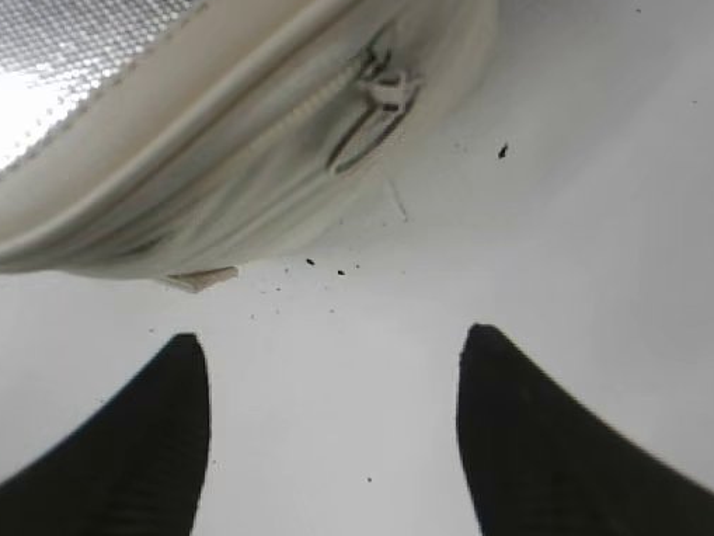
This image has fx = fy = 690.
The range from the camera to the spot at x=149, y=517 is 3.5 in.
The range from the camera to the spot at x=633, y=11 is 8.6 in.
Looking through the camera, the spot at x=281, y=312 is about 9.0 in away.
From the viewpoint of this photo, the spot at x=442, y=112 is 8.8 in away.
